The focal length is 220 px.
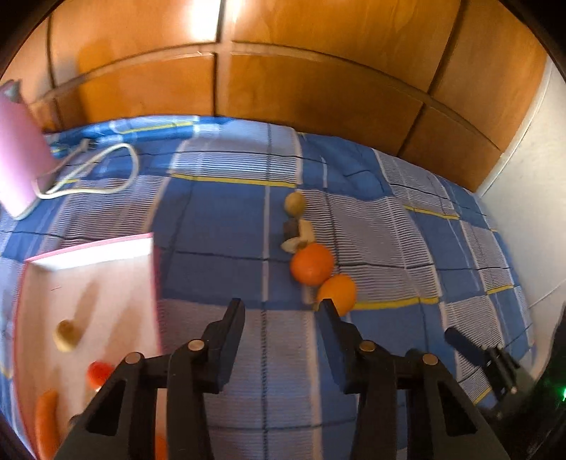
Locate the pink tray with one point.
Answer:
(88, 248)

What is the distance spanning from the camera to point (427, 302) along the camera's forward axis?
0.678 feet

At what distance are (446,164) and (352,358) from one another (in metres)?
0.58

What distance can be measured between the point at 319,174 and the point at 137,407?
30.1 centimetres

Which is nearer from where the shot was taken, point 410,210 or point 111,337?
point 111,337

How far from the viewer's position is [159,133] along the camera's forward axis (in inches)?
12.03

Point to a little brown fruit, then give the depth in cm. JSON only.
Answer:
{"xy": [294, 202], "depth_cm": 23.8}

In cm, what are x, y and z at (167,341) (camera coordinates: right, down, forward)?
(-9.2, 7.8, 14.8)

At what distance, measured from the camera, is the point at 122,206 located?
0.21 meters

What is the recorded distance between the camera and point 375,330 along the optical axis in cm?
18.7

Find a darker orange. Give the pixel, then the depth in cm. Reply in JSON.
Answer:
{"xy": [312, 264], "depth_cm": 18.6}

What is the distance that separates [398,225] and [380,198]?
0.156 ft

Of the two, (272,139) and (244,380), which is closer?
(244,380)

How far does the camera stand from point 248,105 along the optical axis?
0.32 metres

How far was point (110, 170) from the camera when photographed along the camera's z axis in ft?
0.79

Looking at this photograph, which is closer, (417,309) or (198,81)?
(417,309)

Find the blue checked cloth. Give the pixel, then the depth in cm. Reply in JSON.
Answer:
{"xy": [219, 212], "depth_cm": 23.4}

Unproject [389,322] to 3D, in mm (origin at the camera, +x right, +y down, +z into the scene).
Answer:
(111, 78, 193)

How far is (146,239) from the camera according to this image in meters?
0.16

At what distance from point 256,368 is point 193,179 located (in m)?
0.23

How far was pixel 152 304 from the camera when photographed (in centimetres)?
13.6

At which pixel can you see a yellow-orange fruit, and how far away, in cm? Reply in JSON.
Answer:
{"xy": [338, 290], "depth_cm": 17.8}
